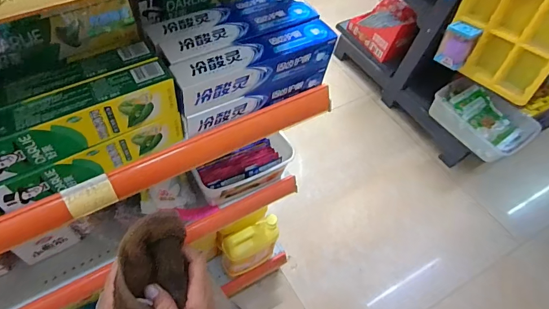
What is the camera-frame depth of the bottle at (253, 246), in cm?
92.4
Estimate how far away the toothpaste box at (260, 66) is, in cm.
47.6
